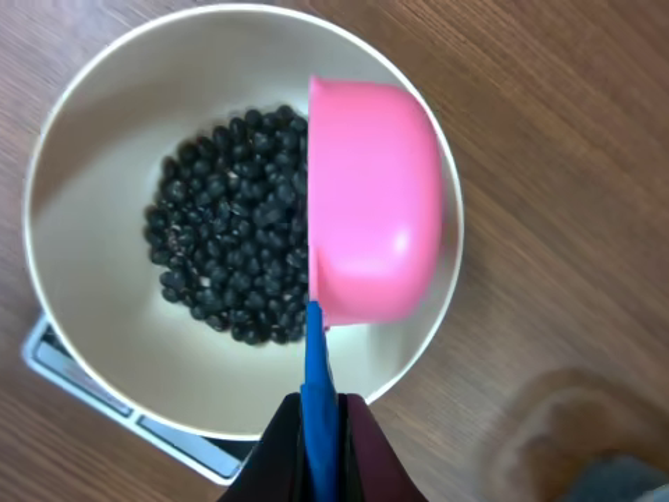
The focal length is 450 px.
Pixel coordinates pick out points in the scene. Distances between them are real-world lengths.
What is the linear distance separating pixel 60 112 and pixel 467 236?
0.225 meters

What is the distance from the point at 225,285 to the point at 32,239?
0.086 m

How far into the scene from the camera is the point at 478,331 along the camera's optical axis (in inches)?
11.57

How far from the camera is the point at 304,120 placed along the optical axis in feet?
0.729

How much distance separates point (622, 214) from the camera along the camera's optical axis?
0.291 metres

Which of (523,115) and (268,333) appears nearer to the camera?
(268,333)

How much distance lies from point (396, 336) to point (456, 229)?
0.183 ft

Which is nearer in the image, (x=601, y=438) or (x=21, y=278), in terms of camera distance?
(x=21, y=278)

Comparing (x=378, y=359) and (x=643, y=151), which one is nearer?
(x=378, y=359)

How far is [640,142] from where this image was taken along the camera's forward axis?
286 millimetres

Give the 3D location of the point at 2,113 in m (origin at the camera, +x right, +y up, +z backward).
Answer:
(-0.195, 0.080, -0.258)

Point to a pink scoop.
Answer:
(371, 209)

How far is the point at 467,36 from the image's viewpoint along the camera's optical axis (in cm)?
27.1

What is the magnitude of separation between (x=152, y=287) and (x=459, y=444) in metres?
0.221

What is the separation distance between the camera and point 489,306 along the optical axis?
0.959ft

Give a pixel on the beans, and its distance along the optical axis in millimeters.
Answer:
(226, 239), 223 millimeters

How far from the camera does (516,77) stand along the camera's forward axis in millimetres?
276

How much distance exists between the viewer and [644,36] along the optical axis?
0.911 ft

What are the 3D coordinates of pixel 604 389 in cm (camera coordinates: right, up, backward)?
(18.1, -9.3, -30.5)
